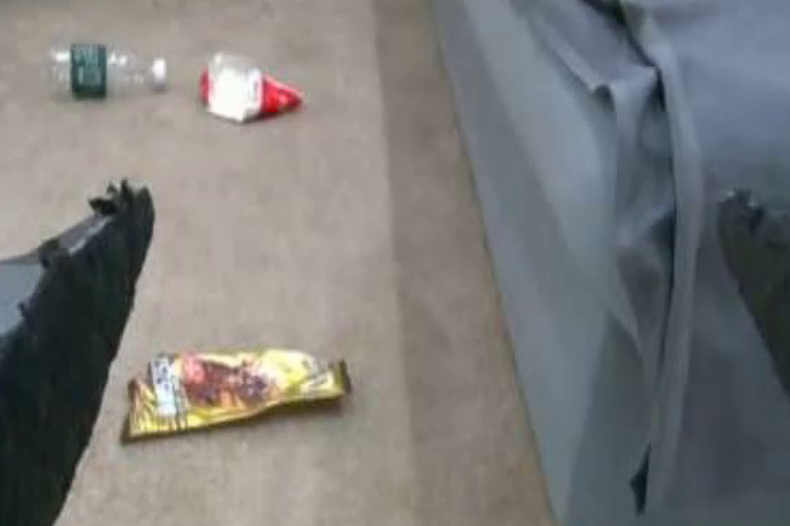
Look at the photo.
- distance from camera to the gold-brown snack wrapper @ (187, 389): 64 centimeters.
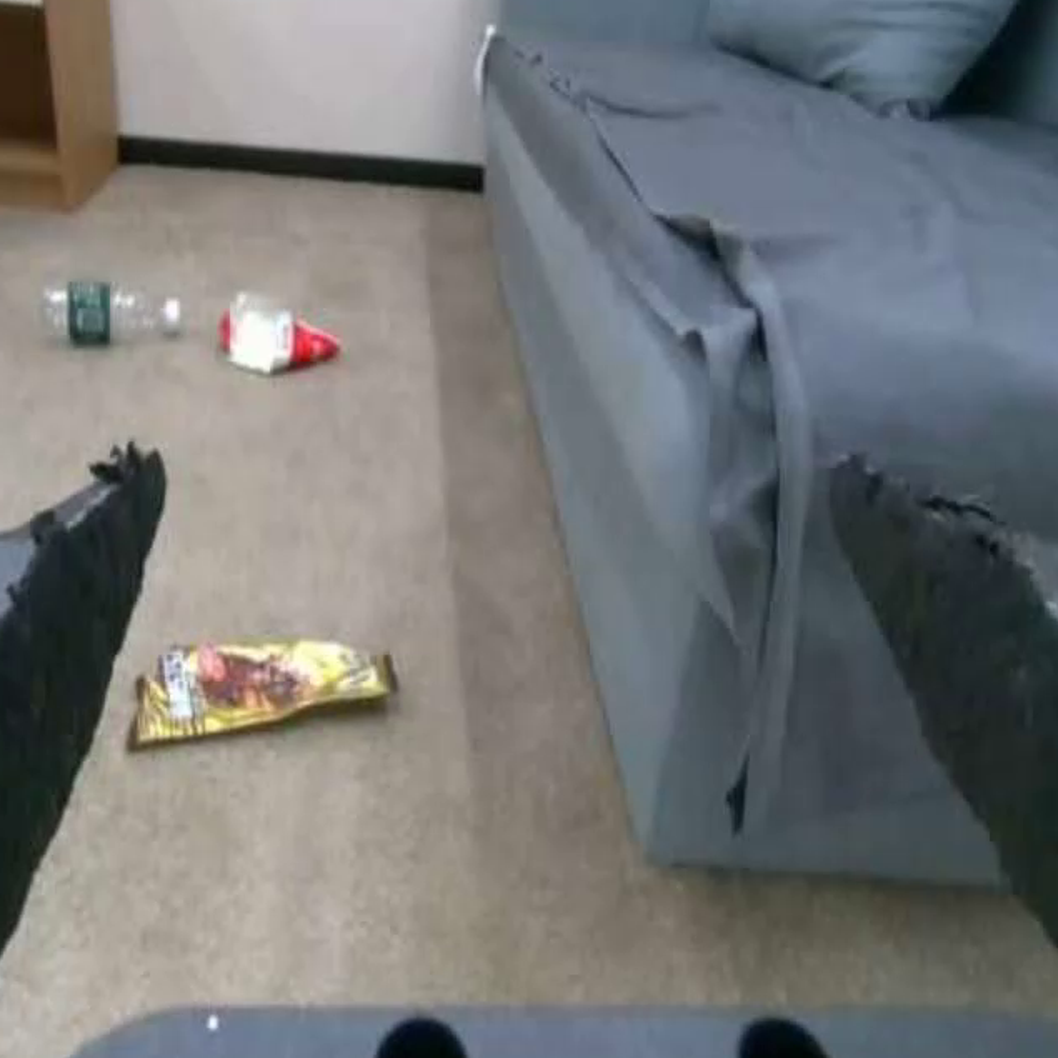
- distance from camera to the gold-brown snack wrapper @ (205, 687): 64 centimeters.
